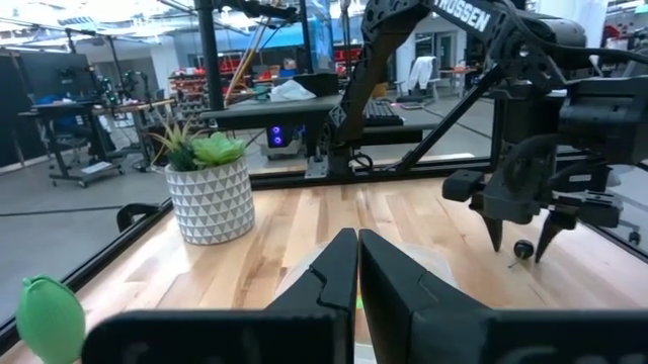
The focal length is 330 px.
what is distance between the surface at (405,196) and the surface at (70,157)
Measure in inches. 182.9 inches
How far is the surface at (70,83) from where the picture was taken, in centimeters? 373.2 centimeters
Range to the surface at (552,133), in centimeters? 32.8 centimeters
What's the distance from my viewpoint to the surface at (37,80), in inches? 141.6 inches
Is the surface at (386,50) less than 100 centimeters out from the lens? Yes
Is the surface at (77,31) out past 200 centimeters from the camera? Yes
